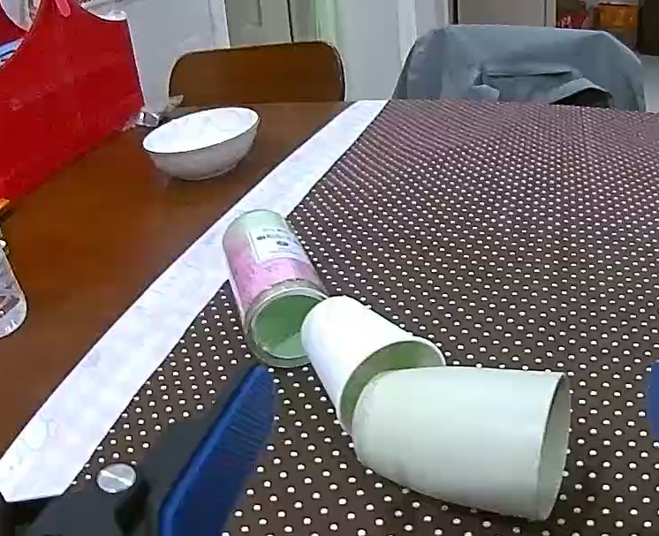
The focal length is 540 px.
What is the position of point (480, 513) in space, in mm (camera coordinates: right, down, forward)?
(76, 138, 272)

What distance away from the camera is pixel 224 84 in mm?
1144

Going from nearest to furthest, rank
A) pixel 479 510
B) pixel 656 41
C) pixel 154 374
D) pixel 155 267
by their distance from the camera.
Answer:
pixel 479 510, pixel 154 374, pixel 155 267, pixel 656 41

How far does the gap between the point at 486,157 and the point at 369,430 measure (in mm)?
472

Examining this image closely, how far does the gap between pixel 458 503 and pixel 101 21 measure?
38.55 inches

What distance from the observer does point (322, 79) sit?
1061 mm

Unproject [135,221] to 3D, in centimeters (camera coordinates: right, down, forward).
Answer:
(-24.4, -5.3, 64.8)

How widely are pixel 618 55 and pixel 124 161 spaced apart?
949 millimetres

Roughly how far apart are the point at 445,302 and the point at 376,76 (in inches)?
89.12

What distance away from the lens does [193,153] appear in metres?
0.676

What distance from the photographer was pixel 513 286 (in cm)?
43.5

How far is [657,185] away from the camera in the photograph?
0.536m

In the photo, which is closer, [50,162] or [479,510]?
[479,510]

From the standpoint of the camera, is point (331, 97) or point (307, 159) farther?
point (331, 97)

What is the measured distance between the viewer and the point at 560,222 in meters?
0.506

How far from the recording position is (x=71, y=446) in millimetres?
356

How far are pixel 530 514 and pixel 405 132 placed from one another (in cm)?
61.6

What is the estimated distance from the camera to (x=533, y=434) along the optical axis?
22.4 centimetres

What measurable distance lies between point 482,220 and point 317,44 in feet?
2.327

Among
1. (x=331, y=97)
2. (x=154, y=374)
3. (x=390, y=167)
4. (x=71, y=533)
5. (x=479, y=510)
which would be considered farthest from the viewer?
(x=331, y=97)

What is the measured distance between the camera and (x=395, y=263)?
0.492 meters

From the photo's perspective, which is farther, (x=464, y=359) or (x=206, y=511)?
(x=464, y=359)

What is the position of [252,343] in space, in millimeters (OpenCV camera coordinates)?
(-57, 54, 389)
